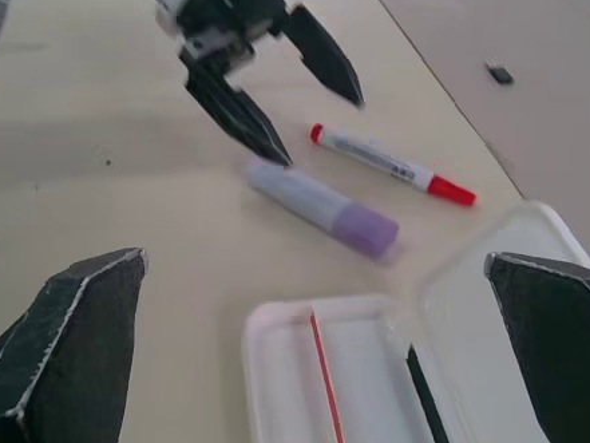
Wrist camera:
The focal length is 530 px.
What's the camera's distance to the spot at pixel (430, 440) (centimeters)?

approximately 24.4 centimeters

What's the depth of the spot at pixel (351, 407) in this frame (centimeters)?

approximately 25.3 centimeters

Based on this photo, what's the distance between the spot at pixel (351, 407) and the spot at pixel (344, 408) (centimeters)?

approximately 0.3 centimeters

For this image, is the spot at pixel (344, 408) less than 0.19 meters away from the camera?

no

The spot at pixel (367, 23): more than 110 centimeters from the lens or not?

no

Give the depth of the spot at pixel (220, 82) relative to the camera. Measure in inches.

approximately 11.5 inches

